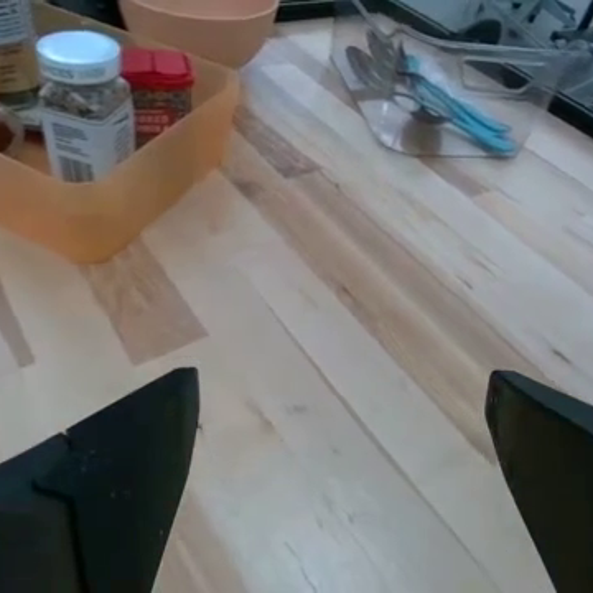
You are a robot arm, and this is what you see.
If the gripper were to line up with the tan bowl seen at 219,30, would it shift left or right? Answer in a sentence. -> To center on the tan bowl seen at 219,30, the arm must translate left.
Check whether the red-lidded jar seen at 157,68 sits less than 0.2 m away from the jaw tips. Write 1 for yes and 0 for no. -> 0
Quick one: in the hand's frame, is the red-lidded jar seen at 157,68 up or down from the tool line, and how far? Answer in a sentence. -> The up/down offset of the red-lidded jar seen at 157,68 from the tool axis, in the gripper frame, is 0.075 m up.
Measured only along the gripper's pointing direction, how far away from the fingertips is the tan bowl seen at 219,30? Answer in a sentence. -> The tan bowl seen at 219,30 lies ahead of the gripper tips, along the gripper axis, by 0.415 m.
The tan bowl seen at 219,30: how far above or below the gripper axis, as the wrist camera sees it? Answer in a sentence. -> In the wrist view, the vertical jog that puts the tool tip in line with the tan bowl seen at 219,30 is 0.112 m up.
